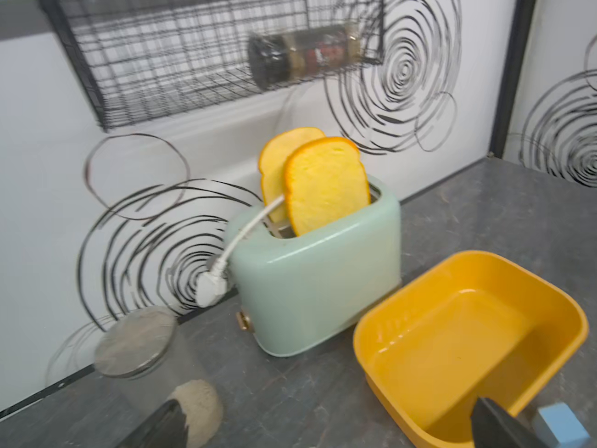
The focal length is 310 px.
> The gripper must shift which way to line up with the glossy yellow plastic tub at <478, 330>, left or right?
Right.
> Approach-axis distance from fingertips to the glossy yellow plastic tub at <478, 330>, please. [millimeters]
That'd be 246 millimeters.
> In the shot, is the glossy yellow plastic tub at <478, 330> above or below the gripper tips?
In the shot, the glossy yellow plastic tub at <478, 330> is above the gripper tips.
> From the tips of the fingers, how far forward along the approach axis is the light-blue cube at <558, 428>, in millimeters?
Looks like 118 millimeters.
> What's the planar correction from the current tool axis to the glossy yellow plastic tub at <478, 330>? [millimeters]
Move the gripper 200 millimeters to the right and 208 millimeters down.
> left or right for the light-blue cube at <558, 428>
That's right.
